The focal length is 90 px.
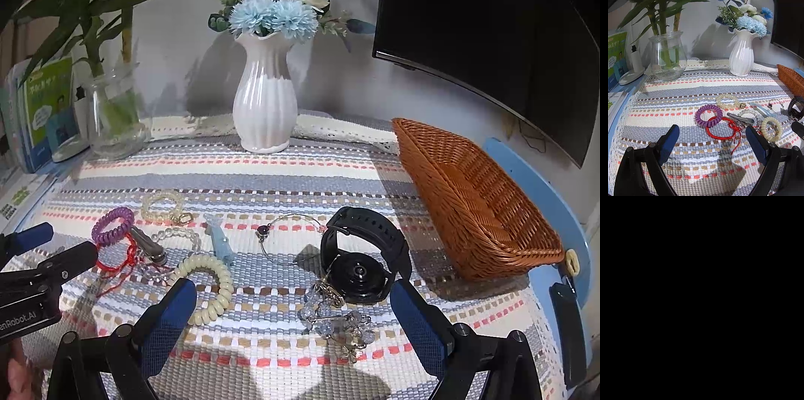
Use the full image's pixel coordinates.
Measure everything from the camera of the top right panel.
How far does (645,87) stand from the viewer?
10.18 inches

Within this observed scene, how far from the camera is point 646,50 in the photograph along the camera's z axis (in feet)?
1.142

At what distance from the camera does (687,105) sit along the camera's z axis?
0.203 metres

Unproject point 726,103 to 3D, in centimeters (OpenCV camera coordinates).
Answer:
(4.6, 1.3, 20.9)

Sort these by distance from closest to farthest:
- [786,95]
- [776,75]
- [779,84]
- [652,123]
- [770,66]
[652,123], [786,95], [779,84], [776,75], [770,66]

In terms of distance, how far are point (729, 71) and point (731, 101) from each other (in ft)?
0.564

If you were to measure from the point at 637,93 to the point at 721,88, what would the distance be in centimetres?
26.6

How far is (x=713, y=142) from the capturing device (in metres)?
0.137

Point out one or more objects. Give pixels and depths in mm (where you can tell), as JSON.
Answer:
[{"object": "cream coil band", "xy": [771, 129]}, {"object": "silver clip", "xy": [741, 118], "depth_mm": 161}, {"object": "purple coil band", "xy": [709, 115]}, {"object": "striped woven mat", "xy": [683, 93], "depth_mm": 236}, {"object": "clear bead bracelet", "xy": [727, 100]}, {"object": "glass jar", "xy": [667, 57]}]

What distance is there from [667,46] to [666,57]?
0.037m

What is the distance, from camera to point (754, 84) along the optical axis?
0.930 feet

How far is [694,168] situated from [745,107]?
0.166 m

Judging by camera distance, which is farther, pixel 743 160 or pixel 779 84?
pixel 779 84

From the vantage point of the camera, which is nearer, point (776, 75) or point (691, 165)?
point (691, 165)

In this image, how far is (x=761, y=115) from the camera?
18.0 centimetres

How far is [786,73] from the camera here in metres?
0.262

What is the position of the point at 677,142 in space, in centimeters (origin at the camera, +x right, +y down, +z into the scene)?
(-4.8, 7.3, 13.4)

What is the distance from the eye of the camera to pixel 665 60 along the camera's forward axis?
0.243 m
